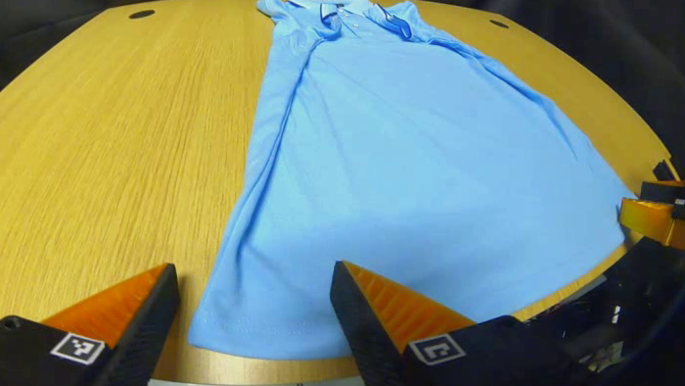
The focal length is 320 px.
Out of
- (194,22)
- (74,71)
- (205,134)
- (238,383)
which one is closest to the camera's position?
(238,383)

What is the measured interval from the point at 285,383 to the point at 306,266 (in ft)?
0.243

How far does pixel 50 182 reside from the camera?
0.521 ft

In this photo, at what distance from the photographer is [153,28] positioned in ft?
1.183

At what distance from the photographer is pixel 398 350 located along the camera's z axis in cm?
8.8

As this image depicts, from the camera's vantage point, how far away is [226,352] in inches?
5.12

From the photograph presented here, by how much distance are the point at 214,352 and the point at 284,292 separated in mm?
51

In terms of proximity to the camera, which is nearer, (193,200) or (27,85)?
(193,200)

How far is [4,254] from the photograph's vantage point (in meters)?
0.112

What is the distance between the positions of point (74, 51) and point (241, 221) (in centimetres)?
43.8

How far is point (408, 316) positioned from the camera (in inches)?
4.34

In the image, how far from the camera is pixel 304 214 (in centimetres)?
19.0

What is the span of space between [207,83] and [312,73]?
0.107 m

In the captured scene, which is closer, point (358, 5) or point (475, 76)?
point (475, 76)

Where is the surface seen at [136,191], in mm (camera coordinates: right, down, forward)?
(-135, 3, 176)

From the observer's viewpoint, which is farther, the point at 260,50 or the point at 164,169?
the point at 260,50

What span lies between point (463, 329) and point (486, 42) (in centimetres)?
56.5

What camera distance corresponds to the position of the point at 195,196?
184mm

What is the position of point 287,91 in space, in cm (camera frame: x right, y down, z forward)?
(-4.6, -10.1, 25.8)

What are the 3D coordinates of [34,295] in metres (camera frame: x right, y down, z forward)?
(-0.170, 0.083, 0.108)

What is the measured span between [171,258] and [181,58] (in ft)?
0.932

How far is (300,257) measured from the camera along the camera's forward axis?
0.172m

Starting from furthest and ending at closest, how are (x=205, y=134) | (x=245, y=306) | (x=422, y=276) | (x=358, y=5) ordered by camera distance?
(x=358, y=5), (x=205, y=134), (x=422, y=276), (x=245, y=306)
